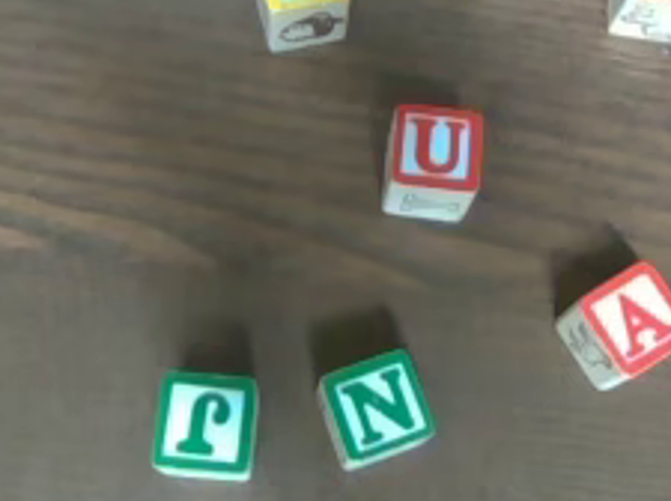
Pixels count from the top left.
> Is the green-lettered cube at (x=207, y=407) more than 7.2 cm wide, edge to edge? True or false?
False
> how far apart the red-faced cube at (x=624, y=329) and the green-lettered cube at (x=207, y=407)
Reply in plain English.
Estimated: 13.7 cm.
> Along the viewing direction, how far away is the red-faced cube at (x=624, y=329)? Reply in plain English.
Looks like 31.6 cm.
